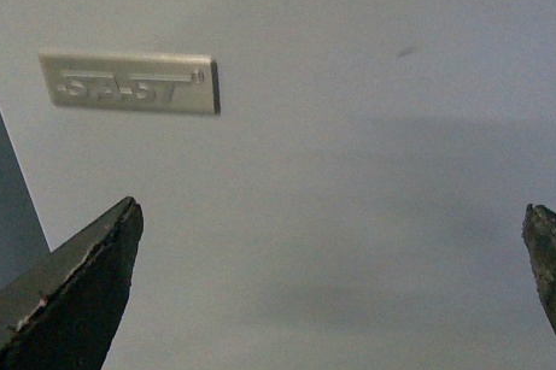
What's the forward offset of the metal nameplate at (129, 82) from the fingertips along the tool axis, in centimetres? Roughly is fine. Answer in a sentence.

The gripper's remaining advance to be level with the metal nameplate at (129, 82) is 12cm.

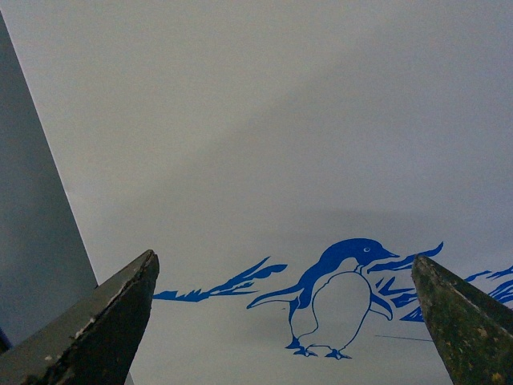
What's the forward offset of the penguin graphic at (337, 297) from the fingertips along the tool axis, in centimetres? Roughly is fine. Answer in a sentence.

The gripper's remaining advance to be level with the penguin graphic at (337, 297) is 9cm.

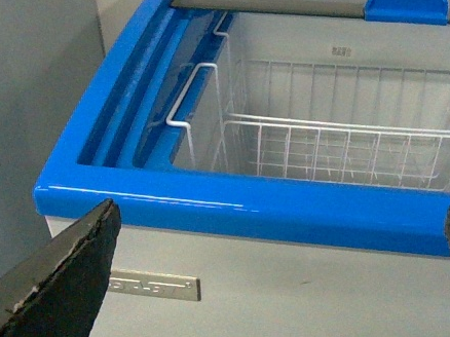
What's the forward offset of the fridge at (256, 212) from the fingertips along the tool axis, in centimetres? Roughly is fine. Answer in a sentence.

The gripper's remaining advance to be level with the fridge at (256, 212) is 10cm.

